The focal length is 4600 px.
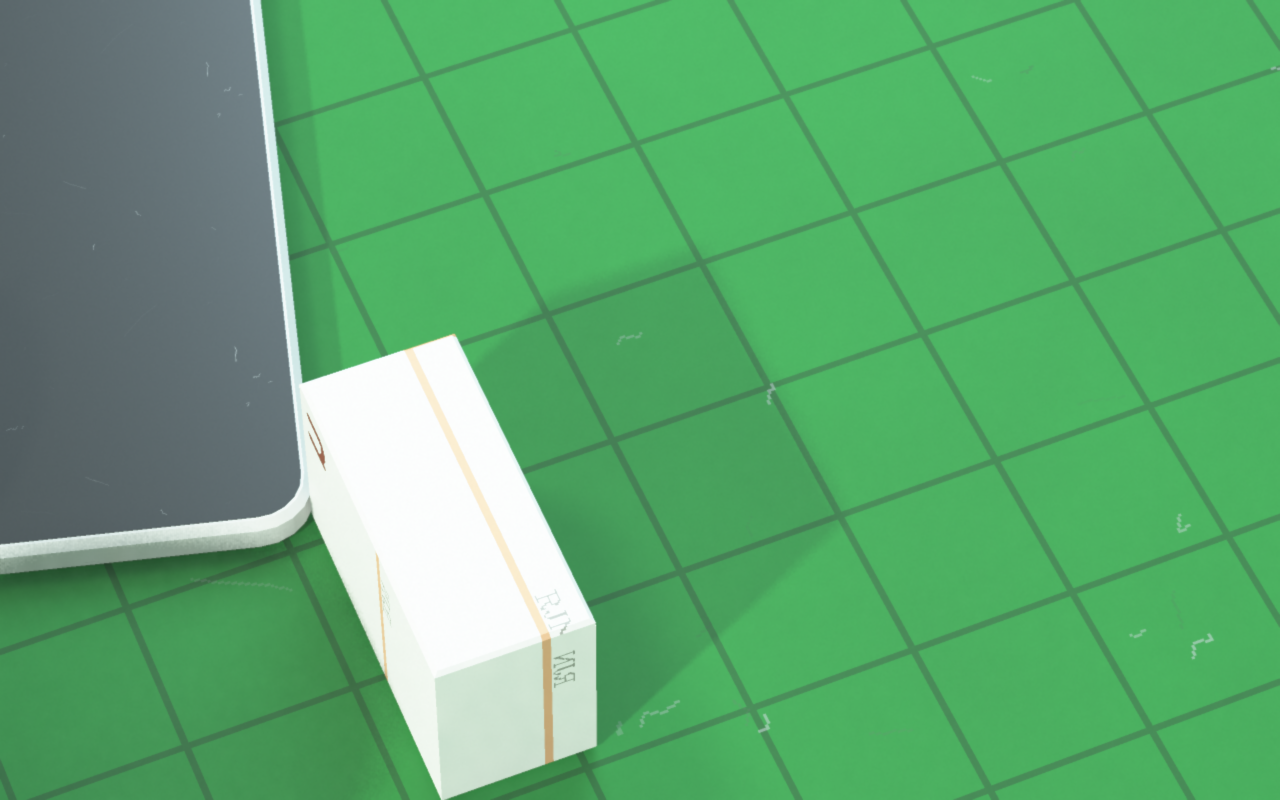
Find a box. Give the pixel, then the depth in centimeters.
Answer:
(450,566), 79.3 centimeters

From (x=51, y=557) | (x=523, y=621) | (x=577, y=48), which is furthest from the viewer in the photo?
(x=577, y=48)

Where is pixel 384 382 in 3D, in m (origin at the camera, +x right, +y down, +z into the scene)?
(-0.045, -0.003, 0.816)

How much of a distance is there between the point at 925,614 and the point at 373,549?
107 mm

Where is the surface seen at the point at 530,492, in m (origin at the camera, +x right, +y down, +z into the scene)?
(-0.019, 0.016, 0.803)

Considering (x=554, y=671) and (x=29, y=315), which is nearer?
(x=554, y=671)

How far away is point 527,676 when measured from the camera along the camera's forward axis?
792 millimetres

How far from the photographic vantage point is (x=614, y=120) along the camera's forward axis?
0.905m

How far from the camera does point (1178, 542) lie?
847 mm

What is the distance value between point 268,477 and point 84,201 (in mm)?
75

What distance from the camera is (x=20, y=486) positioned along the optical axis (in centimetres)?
84.3

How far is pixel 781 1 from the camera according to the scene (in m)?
0.923

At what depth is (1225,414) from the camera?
864 mm

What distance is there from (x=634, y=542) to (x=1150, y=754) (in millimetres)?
103

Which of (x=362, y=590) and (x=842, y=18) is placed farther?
(x=842, y=18)

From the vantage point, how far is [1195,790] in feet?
2.676

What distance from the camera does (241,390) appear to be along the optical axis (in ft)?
2.809

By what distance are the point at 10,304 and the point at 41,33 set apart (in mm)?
67
